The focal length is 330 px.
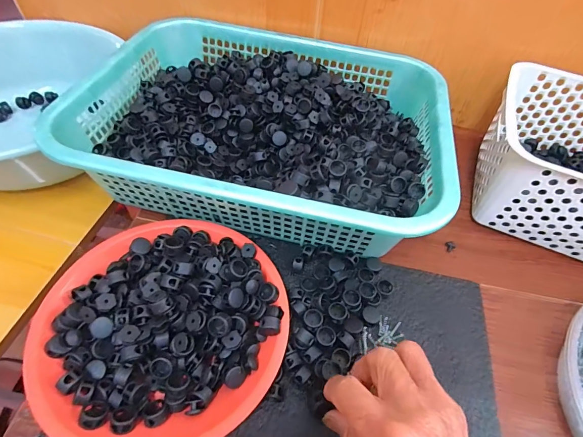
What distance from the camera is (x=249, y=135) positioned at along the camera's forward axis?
404 mm

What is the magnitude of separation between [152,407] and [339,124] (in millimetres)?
323

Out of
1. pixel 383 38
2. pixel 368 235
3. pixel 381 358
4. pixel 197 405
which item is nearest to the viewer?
pixel 381 358

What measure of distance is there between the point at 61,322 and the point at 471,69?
55.0 cm

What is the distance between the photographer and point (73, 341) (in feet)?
0.824

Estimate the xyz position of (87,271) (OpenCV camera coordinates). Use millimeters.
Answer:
(-179, 47, 292)

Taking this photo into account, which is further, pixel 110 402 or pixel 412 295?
pixel 412 295

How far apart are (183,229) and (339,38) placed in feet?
1.112

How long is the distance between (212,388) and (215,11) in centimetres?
46.8

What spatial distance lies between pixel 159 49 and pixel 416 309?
451 millimetres

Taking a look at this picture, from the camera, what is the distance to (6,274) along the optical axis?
0.515 m

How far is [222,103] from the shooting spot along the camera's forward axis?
41.1 cm

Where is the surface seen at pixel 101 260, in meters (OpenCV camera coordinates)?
(-0.171, 0.038, 0.299)

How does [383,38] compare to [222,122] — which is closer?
[222,122]

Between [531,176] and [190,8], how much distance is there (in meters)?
0.471

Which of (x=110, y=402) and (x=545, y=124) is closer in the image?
(x=110, y=402)

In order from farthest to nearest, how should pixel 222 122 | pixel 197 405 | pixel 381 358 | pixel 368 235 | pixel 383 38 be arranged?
1. pixel 383 38
2. pixel 222 122
3. pixel 368 235
4. pixel 197 405
5. pixel 381 358

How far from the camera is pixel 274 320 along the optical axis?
265mm

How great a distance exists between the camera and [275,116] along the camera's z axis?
0.401 metres

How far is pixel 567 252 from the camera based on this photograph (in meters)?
0.371

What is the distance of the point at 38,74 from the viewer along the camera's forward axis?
525mm

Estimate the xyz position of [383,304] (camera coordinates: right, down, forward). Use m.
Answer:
(0.088, 0.082, 0.317)

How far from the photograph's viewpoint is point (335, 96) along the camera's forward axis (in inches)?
15.53
